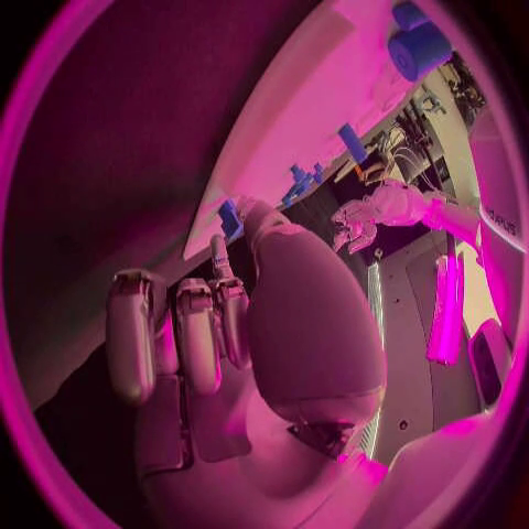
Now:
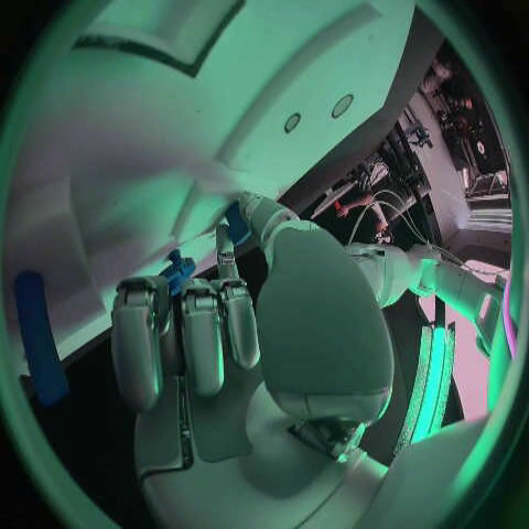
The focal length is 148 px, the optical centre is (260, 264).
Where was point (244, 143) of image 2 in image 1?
[366, 120]
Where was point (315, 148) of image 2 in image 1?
[373, 122]
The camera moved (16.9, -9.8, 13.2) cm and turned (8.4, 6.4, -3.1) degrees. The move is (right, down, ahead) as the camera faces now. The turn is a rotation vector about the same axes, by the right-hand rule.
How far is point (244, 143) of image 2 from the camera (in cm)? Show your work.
In image 1: (366, 120)
Lens distortion: too large to triangulate
Depth by eye ~ 7.0 cm
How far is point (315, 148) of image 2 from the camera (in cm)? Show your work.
In image 1: (373, 122)
Lens distortion: too large to triangulate
Depth by eye ~ 13.2 cm
